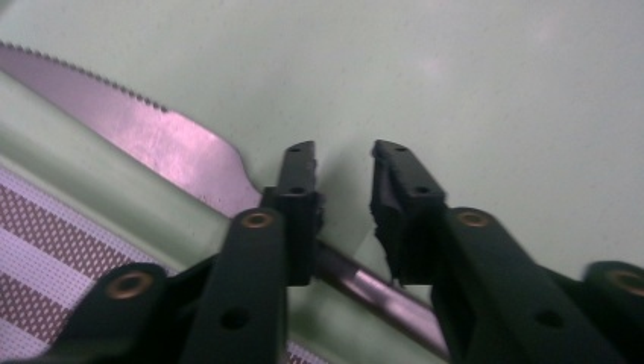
Prompt: Straight-line distance, the spot at (278, 85) to the serrated blade at (151, 140)? Tell me briefly. Not visible? Then just say not visible.
Response: distance from the spot at (278, 85) to the serrated blade at (151, 140) is roughly 4.9cm

Prompt: Depth estimate for the spot at (262, 62), please. Tell me briefly.
Response: The camera is separated from the spot at (262, 62) by 12.3cm.

